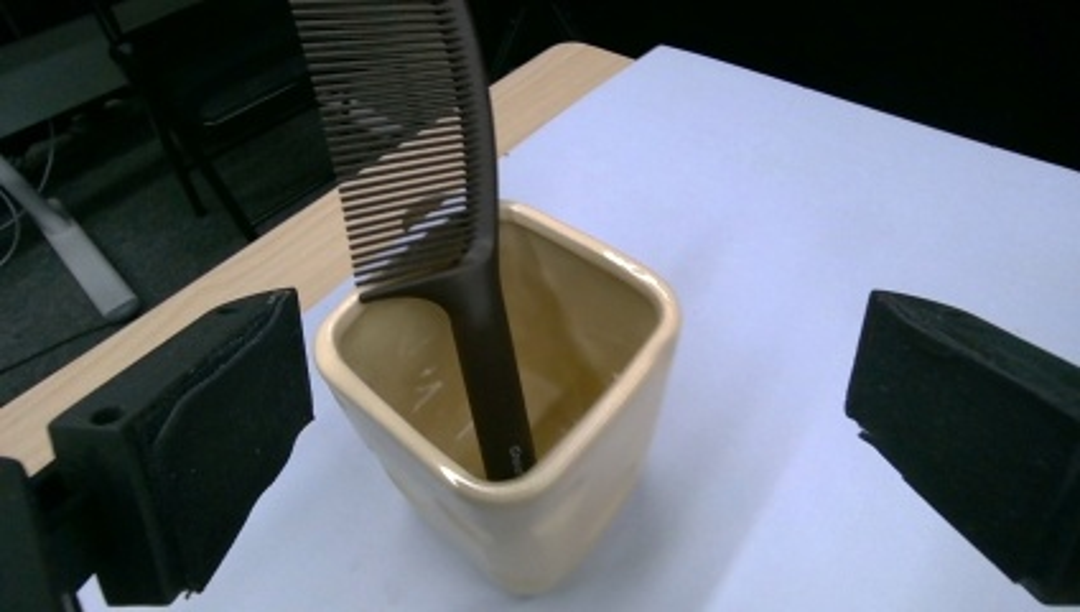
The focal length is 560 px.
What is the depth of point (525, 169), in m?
0.37
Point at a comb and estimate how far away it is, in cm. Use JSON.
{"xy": [406, 215], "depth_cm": 14.4}
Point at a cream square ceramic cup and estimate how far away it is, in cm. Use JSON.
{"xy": [589, 307], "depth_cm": 19.0}
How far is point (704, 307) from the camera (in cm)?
29.2
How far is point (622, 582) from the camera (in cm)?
21.1
